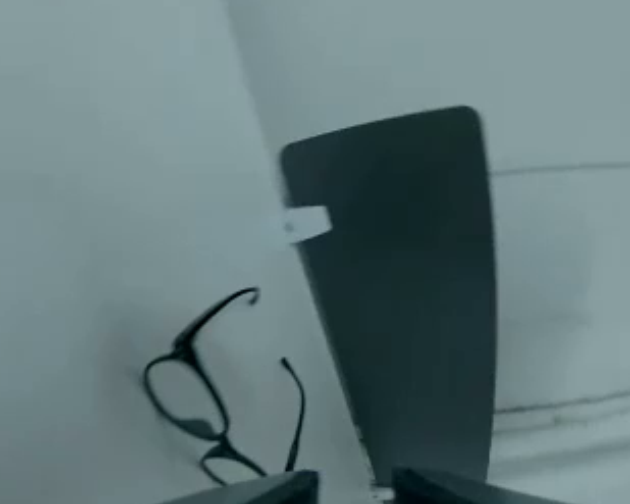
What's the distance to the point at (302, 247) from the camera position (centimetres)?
41.5 centimeters
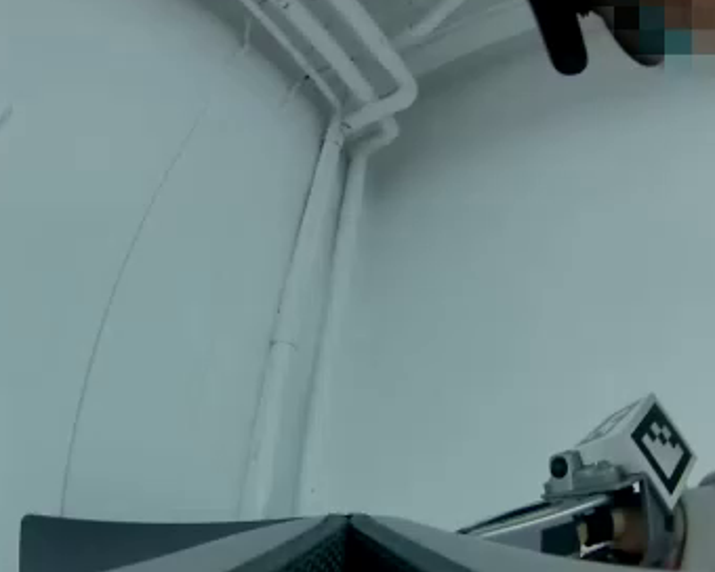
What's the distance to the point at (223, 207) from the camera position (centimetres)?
106.1 centimeters
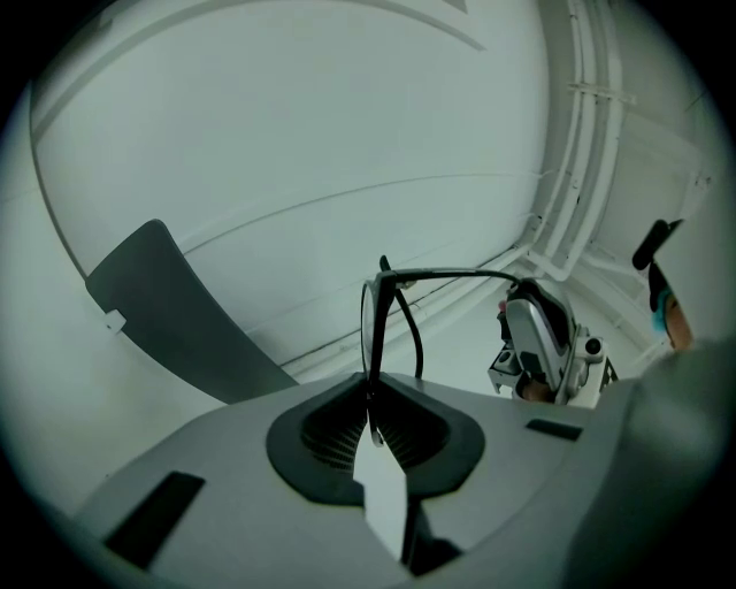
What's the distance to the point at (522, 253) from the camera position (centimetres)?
113.0 centimeters
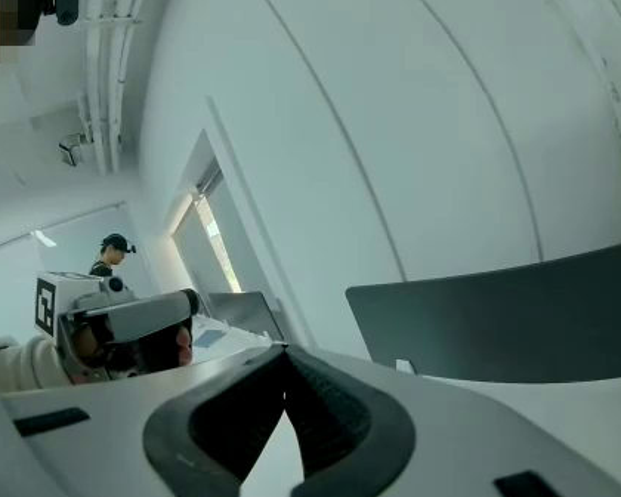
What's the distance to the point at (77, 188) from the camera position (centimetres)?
194.8 centimeters
